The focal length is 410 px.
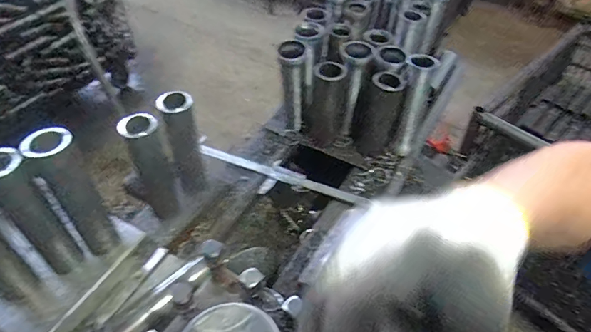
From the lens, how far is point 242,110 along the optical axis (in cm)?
223.5

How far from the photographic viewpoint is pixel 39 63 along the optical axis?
1.826m

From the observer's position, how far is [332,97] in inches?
31.09

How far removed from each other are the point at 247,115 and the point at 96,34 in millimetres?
821

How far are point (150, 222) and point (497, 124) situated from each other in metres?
0.953

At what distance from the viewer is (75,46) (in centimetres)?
192.7

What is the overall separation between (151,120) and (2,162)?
0.175m

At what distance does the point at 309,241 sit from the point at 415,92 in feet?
1.037

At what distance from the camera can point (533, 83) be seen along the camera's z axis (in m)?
1.584

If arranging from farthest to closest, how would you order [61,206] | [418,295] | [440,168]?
[440,168] > [61,206] > [418,295]

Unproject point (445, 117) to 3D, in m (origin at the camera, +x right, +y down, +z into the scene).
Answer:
(0.768, -0.251, 2.086)

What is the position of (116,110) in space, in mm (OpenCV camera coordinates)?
(-967, -303, 2218)

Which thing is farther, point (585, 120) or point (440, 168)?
point (585, 120)

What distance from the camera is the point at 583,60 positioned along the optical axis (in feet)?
4.927

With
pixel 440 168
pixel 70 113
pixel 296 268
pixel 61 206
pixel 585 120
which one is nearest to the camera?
pixel 61 206

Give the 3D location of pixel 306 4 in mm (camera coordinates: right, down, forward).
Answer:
(73, -1084, 2738)

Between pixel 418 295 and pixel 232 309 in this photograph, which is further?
pixel 232 309

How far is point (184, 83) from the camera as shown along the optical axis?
228.2cm

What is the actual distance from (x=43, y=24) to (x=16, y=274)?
1643mm

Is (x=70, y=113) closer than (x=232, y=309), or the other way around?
(x=232, y=309)

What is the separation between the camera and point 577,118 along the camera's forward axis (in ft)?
4.869

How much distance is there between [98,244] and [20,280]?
0.307 feet

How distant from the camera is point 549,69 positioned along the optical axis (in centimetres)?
152.7
